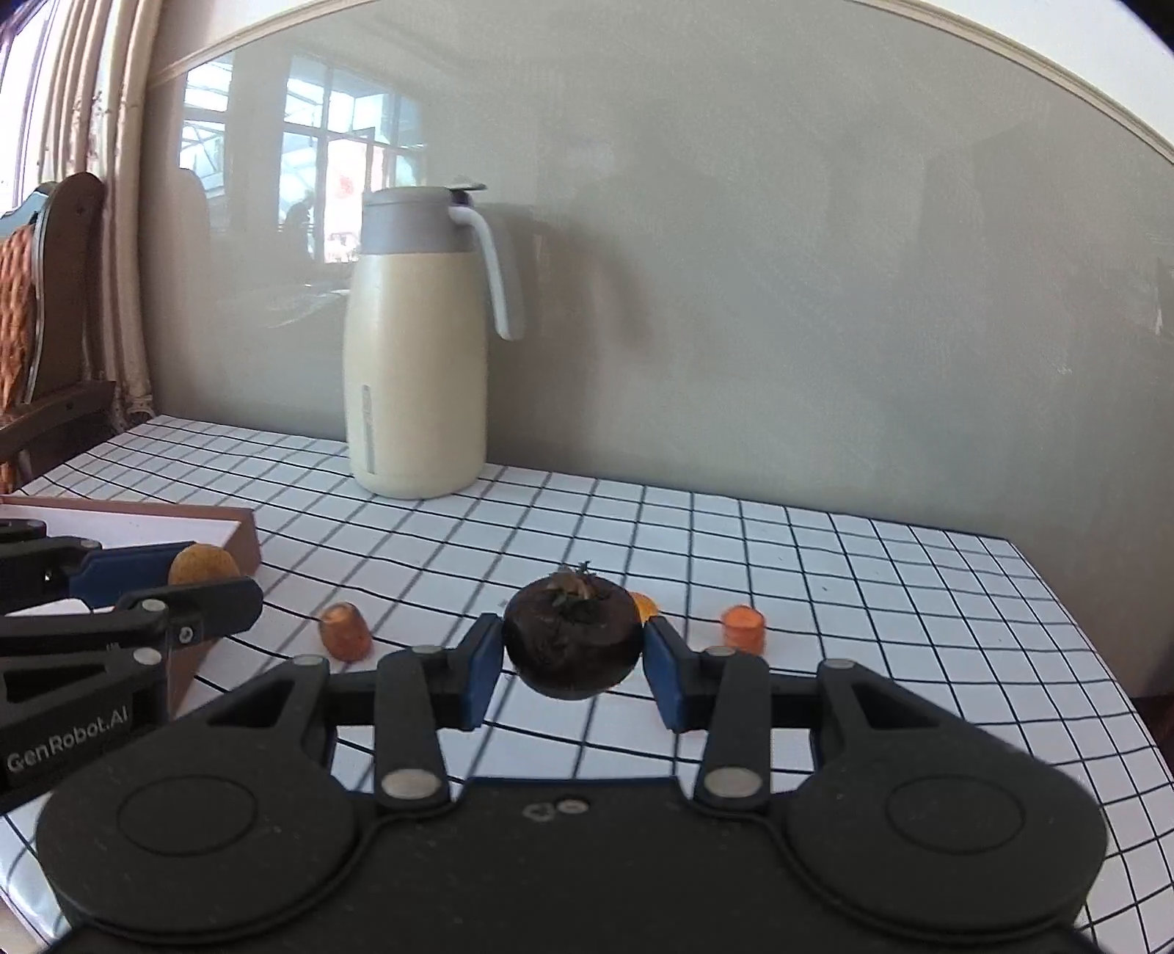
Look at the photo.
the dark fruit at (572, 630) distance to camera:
14 cm.
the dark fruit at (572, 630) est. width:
4 cm.
